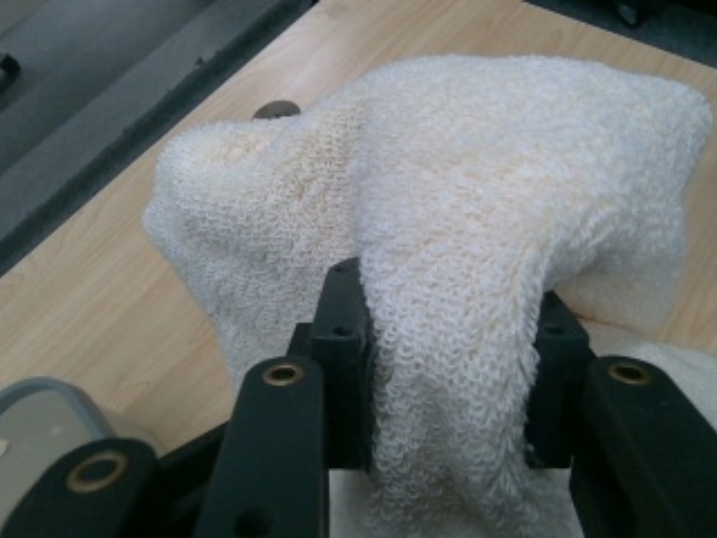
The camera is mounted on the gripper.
> what is distance of the spot at pixel (458,263) to the camera
~8.3cm
> How far is the towel near (442,256) from the spot at pixel (485,516)?
~4.5cm
> camera to the towel near (442,256) distance pls
~8.5cm
